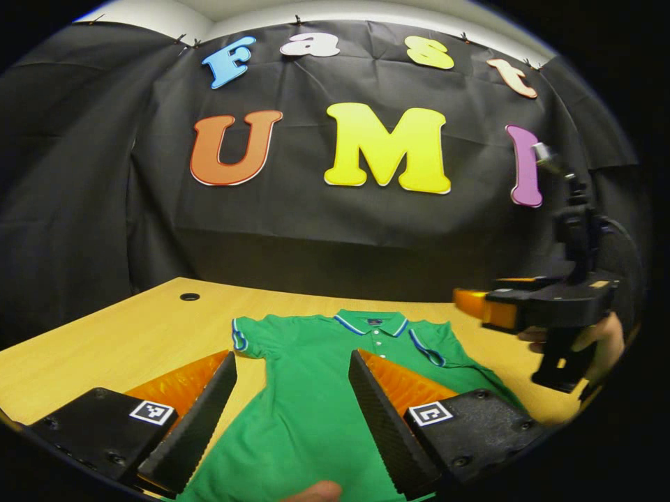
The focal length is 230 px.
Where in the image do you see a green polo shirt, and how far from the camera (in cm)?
(306,376), 26.8 cm

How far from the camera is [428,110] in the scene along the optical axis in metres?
0.49

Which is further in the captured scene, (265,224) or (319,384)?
(265,224)

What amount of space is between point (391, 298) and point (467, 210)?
1.135 ft

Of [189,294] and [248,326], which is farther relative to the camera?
[189,294]

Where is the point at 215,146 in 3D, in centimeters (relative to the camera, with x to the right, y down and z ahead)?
(-34.9, -36.8, 53.7)

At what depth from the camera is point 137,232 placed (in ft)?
1.77

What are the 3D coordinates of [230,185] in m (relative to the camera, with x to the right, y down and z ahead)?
(-0.284, -0.209, 0.548)

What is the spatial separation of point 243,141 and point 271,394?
26.80 inches

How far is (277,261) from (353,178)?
315 millimetres

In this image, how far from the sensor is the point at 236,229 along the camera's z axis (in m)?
0.56

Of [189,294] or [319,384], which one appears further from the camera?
[189,294]

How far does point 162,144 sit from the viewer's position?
496 millimetres

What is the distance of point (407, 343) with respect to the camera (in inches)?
14.53

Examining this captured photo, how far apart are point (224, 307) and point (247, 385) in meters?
0.27

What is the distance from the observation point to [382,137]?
0.52 m

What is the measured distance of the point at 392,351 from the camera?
34.2 centimetres

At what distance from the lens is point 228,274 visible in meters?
0.58

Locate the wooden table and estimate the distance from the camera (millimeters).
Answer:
(139, 335), 263 millimeters
